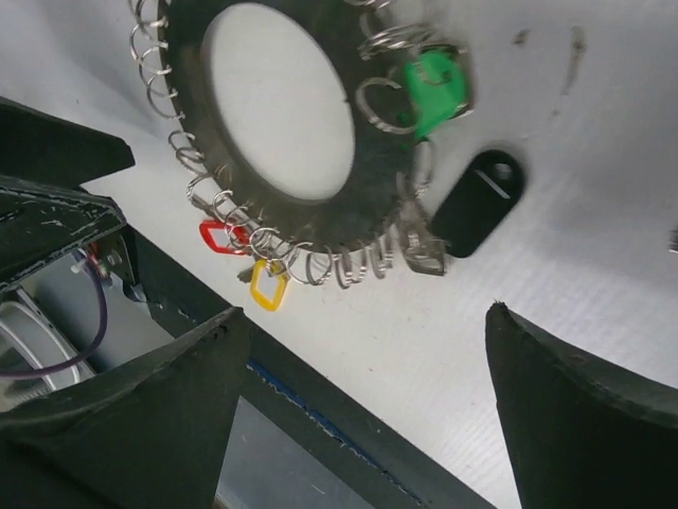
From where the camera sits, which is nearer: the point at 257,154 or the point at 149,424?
the point at 149,424

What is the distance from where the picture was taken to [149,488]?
3.27 inches

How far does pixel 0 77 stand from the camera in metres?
0.380

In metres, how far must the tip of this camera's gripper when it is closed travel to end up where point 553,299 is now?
0.072

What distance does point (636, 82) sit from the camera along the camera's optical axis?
0.377ft

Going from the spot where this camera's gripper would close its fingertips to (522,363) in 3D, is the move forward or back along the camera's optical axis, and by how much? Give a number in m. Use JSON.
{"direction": "back", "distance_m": 0.041}

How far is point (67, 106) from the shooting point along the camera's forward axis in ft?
1.091

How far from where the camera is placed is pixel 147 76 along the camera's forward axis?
9.92 inches

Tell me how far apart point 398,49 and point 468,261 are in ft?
0.272

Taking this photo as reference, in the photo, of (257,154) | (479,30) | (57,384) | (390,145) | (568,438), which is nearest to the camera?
(568,438)

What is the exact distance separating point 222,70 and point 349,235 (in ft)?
0.307

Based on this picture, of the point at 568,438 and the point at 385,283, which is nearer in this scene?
the point at 568,438

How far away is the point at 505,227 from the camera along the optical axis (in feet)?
0.528

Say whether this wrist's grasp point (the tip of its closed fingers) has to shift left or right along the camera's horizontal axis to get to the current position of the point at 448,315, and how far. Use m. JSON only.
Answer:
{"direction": "right", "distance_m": 0.040}

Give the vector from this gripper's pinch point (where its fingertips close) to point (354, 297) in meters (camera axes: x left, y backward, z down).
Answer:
(0.001, -0.090, 0.003)

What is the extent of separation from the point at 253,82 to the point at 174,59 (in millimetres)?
48

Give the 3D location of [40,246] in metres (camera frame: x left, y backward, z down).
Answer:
(0.120, -0.192, -0.003)

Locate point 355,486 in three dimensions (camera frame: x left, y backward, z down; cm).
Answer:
(-1.4, -37.1, 19.0)

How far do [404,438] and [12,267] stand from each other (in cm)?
22.4

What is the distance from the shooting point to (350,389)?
0.292m

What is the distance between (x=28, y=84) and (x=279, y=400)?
305 mm

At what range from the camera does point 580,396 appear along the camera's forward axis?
78 mm

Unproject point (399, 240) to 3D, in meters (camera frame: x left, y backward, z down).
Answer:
(-0.026, -0.195, -0.006)

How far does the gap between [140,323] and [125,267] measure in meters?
0.105

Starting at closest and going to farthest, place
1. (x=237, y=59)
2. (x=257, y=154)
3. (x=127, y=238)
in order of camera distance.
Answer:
(x=237, y=59) < (x=257, y=154) < (x=127, y=238)

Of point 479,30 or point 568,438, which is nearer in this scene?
point 568,438

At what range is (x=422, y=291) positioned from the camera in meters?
0.205
